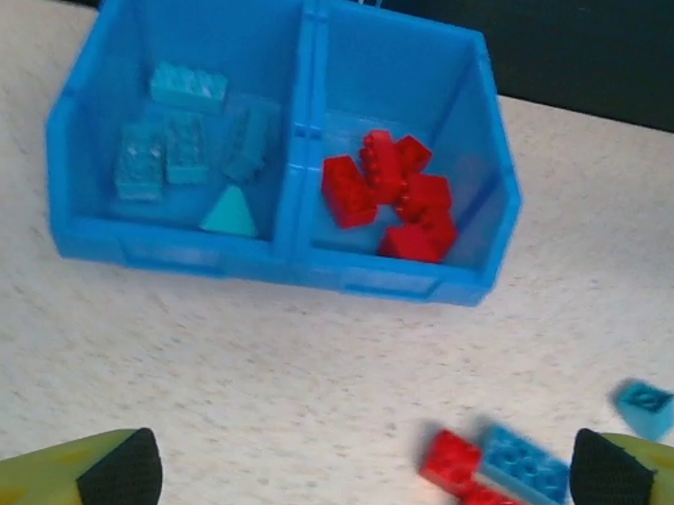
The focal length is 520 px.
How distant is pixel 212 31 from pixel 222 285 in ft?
0.749

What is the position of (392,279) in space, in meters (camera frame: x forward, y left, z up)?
(0.376, -0.041, -0.020)

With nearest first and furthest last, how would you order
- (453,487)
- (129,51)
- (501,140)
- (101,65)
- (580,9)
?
(453,487)
(101,65)
(501,140)
(129,51)
(580,9)

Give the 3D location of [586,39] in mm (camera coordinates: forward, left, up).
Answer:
(560, -275, 235)

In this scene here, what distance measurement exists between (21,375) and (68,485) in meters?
0.315

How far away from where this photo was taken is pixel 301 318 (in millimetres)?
396

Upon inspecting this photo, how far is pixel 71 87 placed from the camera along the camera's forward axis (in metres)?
0.327

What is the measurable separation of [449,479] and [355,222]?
214 mm

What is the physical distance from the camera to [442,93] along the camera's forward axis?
0.501m

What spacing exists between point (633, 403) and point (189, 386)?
34.0 cm

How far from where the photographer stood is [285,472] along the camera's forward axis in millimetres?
330

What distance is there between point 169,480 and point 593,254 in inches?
16.72

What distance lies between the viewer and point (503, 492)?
13.61 inches

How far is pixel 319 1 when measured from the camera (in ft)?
1.439

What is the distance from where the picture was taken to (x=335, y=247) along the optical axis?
17.07 inches

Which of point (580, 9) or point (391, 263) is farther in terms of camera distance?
point (580, 9)

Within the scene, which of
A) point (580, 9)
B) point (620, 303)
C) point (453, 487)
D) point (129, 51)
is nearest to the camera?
point (453, 487)

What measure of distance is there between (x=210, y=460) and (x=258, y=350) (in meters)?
0.081

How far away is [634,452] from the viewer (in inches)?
2.98

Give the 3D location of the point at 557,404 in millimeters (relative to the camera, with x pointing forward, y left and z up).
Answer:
(398, -175, -121)

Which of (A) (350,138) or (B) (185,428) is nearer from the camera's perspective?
(B) (185,428)

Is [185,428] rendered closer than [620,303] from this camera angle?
Yes

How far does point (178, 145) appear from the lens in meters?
0.430
